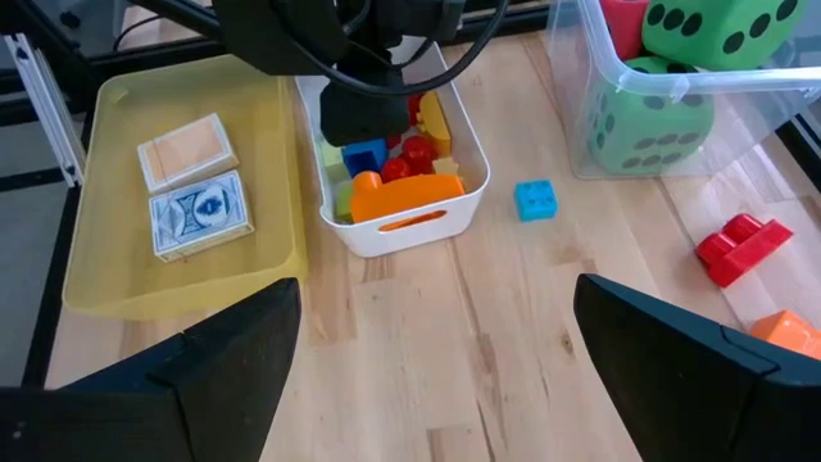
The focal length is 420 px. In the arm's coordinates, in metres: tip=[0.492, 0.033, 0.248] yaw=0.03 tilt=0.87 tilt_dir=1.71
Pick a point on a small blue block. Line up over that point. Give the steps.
Small blue block: pixel (536, 204)
Spot straight below the gripper: (461, 404)
Gap right in the picture ≈ 0.078 m
Gap up in the picture ≈ 0.167 m
Picture right, in the arm's axes = (cos(yaw), sin(yaw)) = (cos(0.03), sin(0.03)) = (1.000, 0.030)
Picture up, in the arm's axes = (-sin(yaw), cos(yaw)) = (-0.030, 1.000)
Move = gap right × picture right + gap up × picture up = 0.078 × (1.000, 0.030) + 0.167 × (-0.030, 1.000) = (0.073, 0.169) m
Goal = tip + move = (0.492, 0.033) + (0.073, 0.169) = (0.565, 0.202) m
Length of the move = √(0.073² + 0.169²) = 0.184 m
Lined up already (within 0.02 m)? 0.184 ≥ 0.02, so no
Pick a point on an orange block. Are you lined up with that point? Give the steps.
Orange block: pixel (380, 199)
Spot straight below the gripper: (461, 404)
Gap right in the picture ≈ -0.058 m
Gap up in the picture ≈ 0.151 m
Picture right, in the arm's axes = (cos(yaw), sin(yaw)) = (cos(0.03), sin(0.03)) = (1.000, 0.030)
Picture up, in the arm's axes = (-sin(yaw), cos(yaw)) = (-0.030, 1.000)
Move = gap right × picture right + gap up × picture up = -0.058 × (1.000, 0.030) + 0.151 × (-0.030, 1.000) = (-0.063, 0.149) m
Goal = tip + move = (0.492, 0.033) + (-0.063, 0.149) = (0.429, 0.182) m
Length of the move = √((-0.063)² + 0.149²) = 0.162 m
Lined up (within 0.02 m)? 0.162 ≥ 0.02, so no
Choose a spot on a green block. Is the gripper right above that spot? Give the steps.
Green block: pixel (713, 34)
Spot straight below the gripper: (461, 404)
Gap right in the picture ≈ 0.206 m
Gap up in the picture ≈ 0.245 m
Picture right, in the arm's axes = (cos(yaw), sin(yaw)) = (cos(0.03), sin(0.03)) = (1.000, 0.030)
Picture up, in the arm's axes = (-sin(yaw), cos(yaw)) = (-0.030, 1.000)
Move = gap right × picture right + gap up × picture up = 0.206 × (1.000, 0.030) + 0.245 × (-0.030, 1.000) = (0.199, 0.251) m
Goal = tip + move = (0.492, 0.033) + (0.199, 0.251) = (0.691, 0.284) m
Length of the move = √(0.199² + 0.251²) = 0.320 m
Lined up (within 0.02 m)? 0.320 ≥ 0.02, so no
